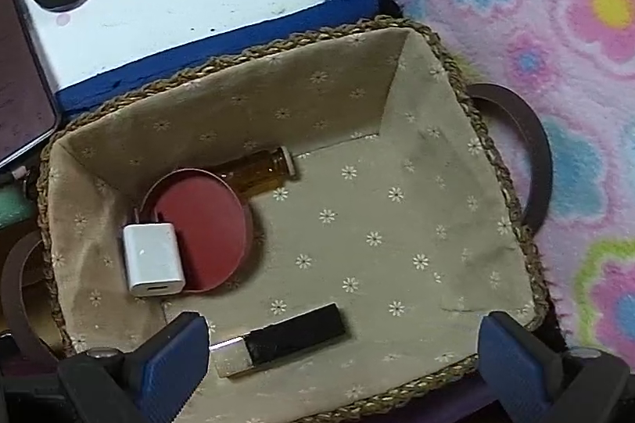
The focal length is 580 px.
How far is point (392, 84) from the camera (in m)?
0.348
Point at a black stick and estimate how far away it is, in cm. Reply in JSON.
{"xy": [285, 339], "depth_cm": 33.7}
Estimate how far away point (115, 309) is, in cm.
30.5
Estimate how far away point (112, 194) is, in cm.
33.4
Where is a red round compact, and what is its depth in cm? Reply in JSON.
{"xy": [202, 230], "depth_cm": 35.0}
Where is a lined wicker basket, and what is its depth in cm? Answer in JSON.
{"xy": [488, 148], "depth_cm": 29.8}
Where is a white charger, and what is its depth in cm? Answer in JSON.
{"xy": [153, 261], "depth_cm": 32.8}
